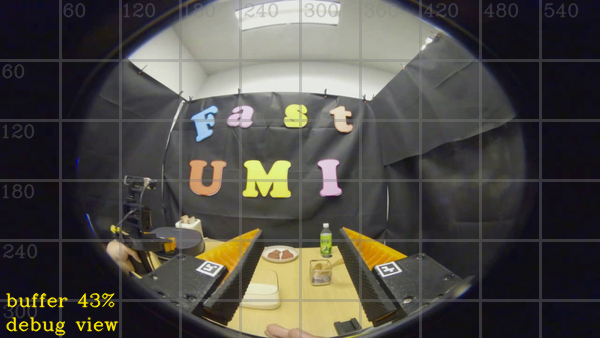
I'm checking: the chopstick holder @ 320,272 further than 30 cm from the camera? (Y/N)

Y

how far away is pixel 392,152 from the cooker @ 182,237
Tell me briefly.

Roughly 139.8 cm in a straight line.

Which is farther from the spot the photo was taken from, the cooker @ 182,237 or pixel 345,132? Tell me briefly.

Pixel 345,132.

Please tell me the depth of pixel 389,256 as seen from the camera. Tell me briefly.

Roughly 7.8 cm.

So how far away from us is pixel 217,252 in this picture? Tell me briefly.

Depth: 8.5 cm.

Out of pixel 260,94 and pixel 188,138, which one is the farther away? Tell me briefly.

It's pixel 260,94.

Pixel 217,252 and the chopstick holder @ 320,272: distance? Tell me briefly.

Looks like 47.6 cm.

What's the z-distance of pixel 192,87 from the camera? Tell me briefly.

Roughly 133.8 cm from the viewpoint.

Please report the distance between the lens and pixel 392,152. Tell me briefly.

100.3 cm, roughly.

